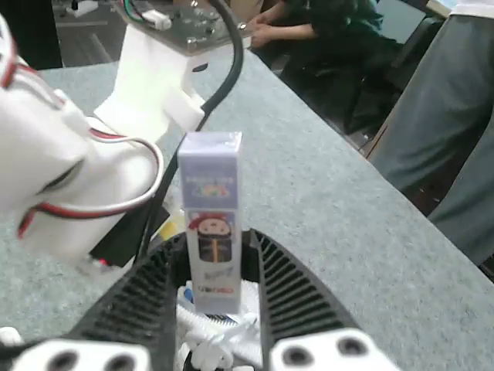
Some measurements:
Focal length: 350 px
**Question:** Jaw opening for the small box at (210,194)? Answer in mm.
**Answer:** Approximately 18 mm.

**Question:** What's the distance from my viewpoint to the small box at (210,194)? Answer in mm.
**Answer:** Approximately 114 mm.

